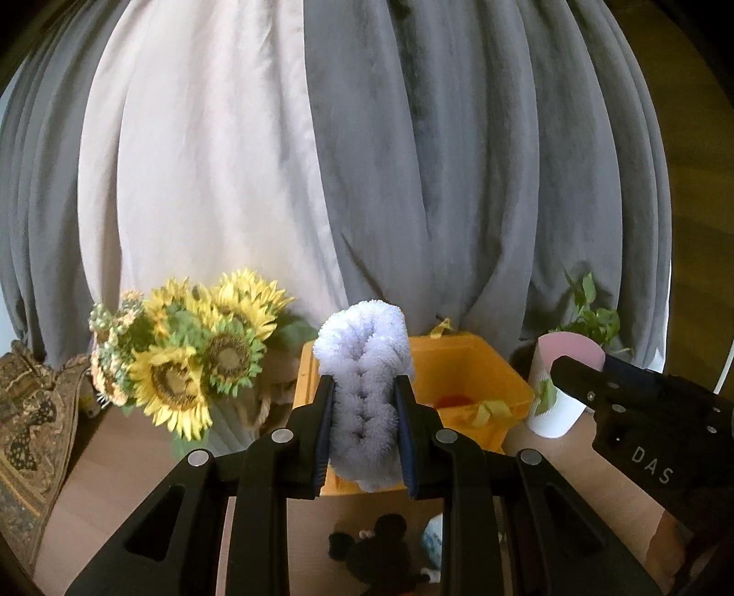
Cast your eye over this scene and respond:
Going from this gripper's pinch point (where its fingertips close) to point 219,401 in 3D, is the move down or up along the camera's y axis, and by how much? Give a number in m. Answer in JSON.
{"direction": "down", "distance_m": 0.065}

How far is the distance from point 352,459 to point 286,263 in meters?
0.337

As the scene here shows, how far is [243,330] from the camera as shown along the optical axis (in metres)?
0.260

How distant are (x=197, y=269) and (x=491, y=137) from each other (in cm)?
50.0

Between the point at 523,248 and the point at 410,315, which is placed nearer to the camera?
the point at 523,248

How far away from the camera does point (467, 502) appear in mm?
50

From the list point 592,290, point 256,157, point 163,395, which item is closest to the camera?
point 163,395

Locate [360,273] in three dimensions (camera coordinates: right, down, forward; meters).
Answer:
(-0.005, -0.064, 0.475)

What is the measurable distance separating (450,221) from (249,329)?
0.310m

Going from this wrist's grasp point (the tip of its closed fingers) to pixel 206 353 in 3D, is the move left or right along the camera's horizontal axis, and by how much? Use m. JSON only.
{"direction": "left", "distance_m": 0.145}

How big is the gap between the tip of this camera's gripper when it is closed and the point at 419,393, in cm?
36.6

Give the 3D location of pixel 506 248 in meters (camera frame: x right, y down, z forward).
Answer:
(0.208, -0.091, 0.366)

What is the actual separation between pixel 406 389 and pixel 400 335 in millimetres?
27

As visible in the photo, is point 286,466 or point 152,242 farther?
point 152,242

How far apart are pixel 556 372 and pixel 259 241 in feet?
1.249

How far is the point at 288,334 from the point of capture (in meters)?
0.393

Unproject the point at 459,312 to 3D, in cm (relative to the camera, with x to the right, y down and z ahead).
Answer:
(16.6, 0.3, 46.9)

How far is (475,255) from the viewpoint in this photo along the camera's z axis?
17.44 inches

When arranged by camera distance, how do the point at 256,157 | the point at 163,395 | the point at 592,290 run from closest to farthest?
the point at 163,395 < the point at 256,157 < the point at 592,290

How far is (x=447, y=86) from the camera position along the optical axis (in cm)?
29.1

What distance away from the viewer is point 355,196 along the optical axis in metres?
0.384

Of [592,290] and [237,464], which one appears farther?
[592,290]

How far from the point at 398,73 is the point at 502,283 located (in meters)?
0.339

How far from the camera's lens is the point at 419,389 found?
0.465 m

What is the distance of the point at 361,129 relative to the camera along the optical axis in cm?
33.3

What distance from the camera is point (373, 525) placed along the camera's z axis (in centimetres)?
26.8

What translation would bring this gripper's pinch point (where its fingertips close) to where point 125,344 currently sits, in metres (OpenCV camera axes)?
(-0.237, -0.002, 0.075)
